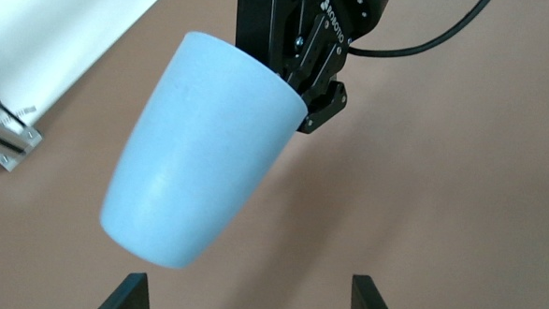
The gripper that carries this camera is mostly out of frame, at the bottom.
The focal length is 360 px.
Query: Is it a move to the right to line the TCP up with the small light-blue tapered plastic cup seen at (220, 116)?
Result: Nope
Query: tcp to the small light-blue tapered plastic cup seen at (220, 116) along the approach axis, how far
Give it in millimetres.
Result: 9
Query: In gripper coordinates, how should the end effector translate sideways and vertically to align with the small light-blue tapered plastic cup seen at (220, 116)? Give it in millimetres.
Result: left: 14, up: 82
